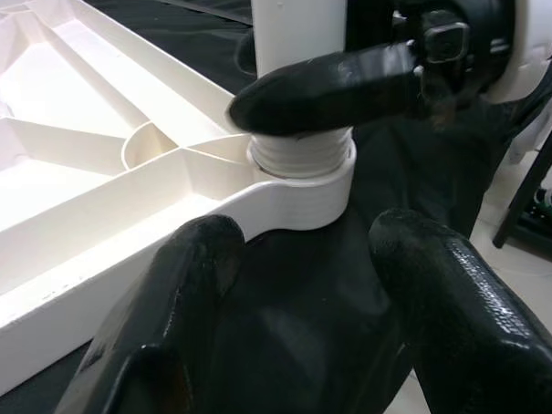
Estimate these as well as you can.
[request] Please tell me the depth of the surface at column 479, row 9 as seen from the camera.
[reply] 4.3 in.
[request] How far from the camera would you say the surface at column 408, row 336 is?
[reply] 3.0 in.
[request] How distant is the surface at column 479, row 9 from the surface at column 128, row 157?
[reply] 4.6 in.
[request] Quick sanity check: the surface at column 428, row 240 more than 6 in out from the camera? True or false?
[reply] False.
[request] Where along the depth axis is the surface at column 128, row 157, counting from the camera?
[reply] 4.8 in.
